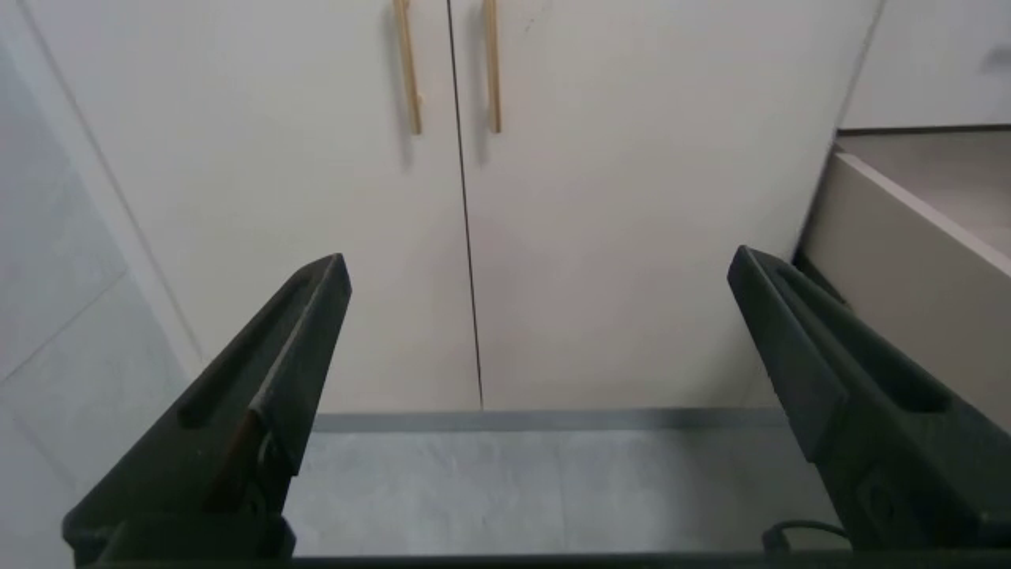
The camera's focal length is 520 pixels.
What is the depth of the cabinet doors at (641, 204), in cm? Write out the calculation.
Real span ~ 41.5 cm
Edges: (468, 204), (809, 204)
Span in pixels = 809 - 468 = 341 px
Depth = focal length * real span / span in pixels = 520 * 41.5 / 341 = 63.3 cm
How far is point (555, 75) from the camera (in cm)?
52.3
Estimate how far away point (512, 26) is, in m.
0.495
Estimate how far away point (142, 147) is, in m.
0.552
